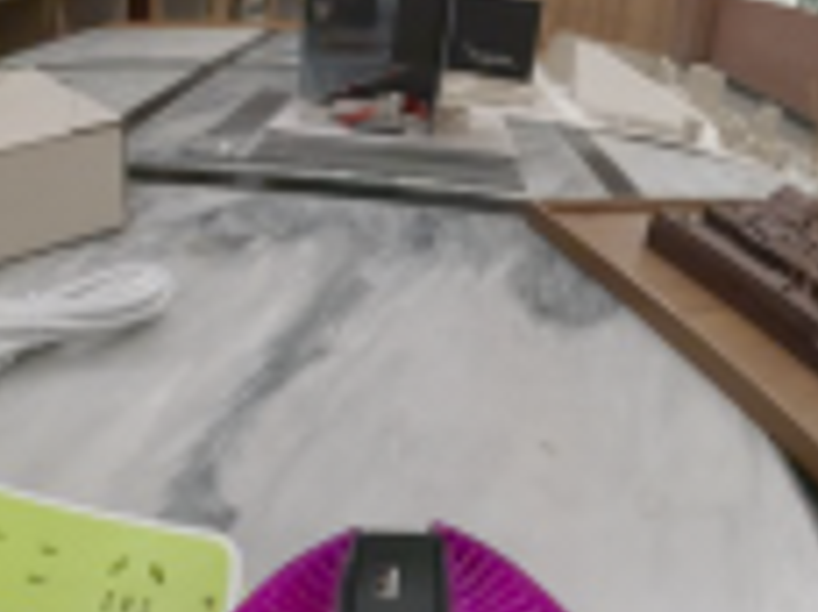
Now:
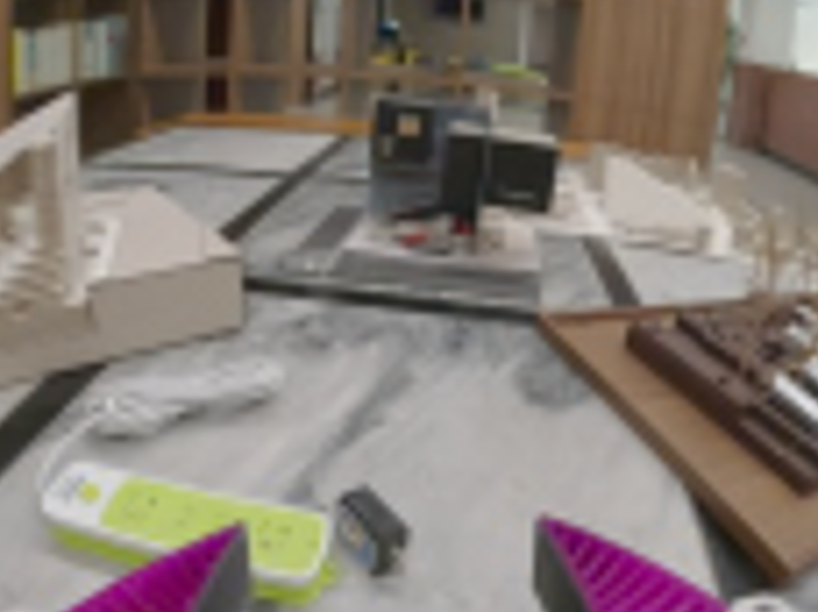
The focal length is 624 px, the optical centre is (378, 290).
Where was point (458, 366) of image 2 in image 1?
[429, 268]
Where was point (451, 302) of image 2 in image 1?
[410, 189]
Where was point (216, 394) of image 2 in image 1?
[71, 318]
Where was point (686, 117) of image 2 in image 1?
[642, 22]
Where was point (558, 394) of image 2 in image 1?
[573, 308]
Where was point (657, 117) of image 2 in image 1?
[611, 20]
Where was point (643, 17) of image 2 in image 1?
out of view
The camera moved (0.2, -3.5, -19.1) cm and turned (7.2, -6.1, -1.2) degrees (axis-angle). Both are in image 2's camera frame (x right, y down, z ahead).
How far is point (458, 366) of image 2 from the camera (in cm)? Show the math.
Match in image 1: (429, 268)
Lens distortion: small
Corrected for the turn = (429, 268) rotated by (-7.2, 6.1, 1.2) degrees = (497, 349)
Shift in x = 497 - 458 = 39 px
Pixels from centre = 497 - 378 = 119 px
Depth = (focal length · move right - pixels from centre · move ahead) / shift = (624 · 0.2 - 119 · (-19.1)) / 39 = (124.8 - (-2272.9)) / 39 = 2397.7 / 39 = 61.5 cm
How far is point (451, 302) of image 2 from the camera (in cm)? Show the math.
Match in image 1: (410, 189)
Lens distortion: small
Corrected for the turn = (410, 189) rotated by (-7.2, 6.1, 1.2) degrees = (478, 269)
Shift in y = 269 - 302 = -33 px
Pixels from centre = 269 - 290 = -21 px
Depth = (focal length · move down - pixels from centre · move ahead) / shift = (624 · (-3.5) - (-21) · (-19.1)) / (-33) = (-2184 - 401.1) / (-33) = -2585.1 / (-33) = 78.3 cm
